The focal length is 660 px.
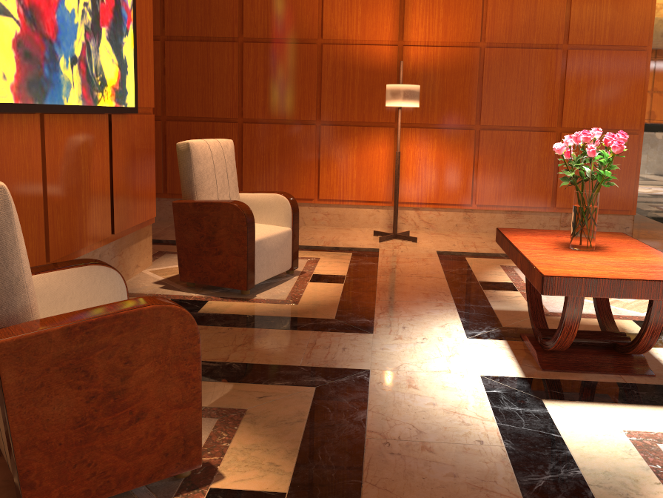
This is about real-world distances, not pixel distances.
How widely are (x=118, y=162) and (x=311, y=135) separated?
2783mm

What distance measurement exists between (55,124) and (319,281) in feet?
6.66

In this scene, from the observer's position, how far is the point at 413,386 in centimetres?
288

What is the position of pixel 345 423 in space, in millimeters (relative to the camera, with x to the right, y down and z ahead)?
(56, 662, 2533)

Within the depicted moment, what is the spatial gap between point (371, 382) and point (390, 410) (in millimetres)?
289

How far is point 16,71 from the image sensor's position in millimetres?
2872

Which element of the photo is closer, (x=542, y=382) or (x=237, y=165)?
(x=542, y=382)

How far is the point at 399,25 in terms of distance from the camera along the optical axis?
6355mm

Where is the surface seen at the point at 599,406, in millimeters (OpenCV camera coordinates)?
(1109, 649, 2724)

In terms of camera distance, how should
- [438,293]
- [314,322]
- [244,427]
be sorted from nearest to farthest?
[244,427]
[314,322]
[438,293]

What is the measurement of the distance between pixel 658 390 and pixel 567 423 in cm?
63

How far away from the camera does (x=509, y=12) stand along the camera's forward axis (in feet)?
20.4

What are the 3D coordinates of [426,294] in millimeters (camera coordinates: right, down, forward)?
(629, 300, 4346)

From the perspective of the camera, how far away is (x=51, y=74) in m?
3.16

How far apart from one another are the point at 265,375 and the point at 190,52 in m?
4.54

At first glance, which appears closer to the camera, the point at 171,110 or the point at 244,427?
the point at 244,427

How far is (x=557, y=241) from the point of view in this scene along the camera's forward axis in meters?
3.42

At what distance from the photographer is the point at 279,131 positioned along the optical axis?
6645 millimetres

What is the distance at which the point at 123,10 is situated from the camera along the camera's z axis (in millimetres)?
3951

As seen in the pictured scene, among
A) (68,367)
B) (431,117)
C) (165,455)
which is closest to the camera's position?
(68,367)

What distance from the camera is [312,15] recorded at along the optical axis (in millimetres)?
6388

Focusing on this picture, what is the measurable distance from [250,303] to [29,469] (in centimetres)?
229

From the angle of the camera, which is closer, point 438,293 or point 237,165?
point 438,293
